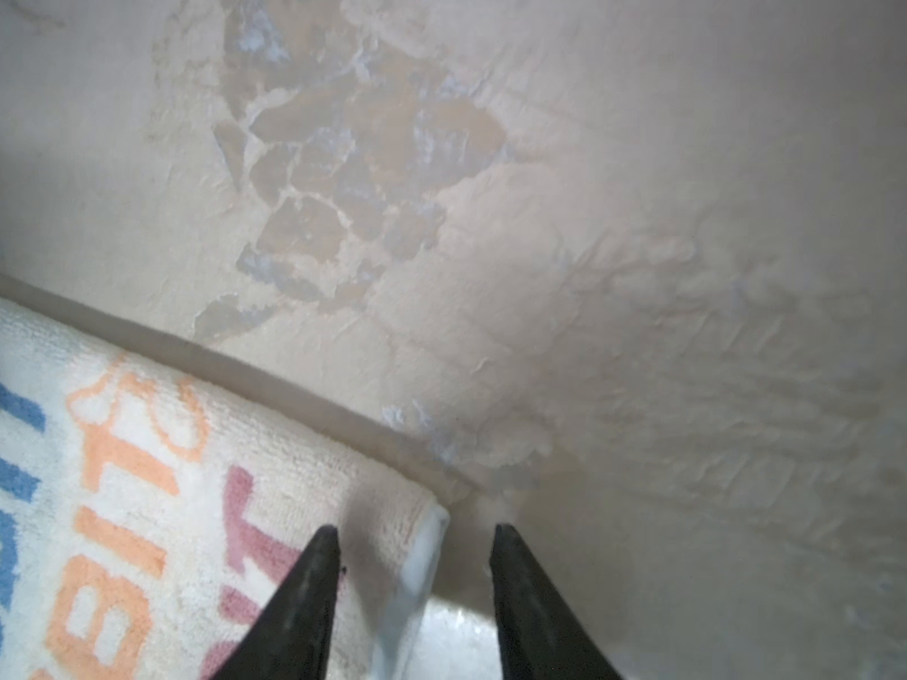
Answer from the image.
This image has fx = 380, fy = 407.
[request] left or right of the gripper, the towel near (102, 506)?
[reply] left
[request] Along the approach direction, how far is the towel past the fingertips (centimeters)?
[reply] 3.0
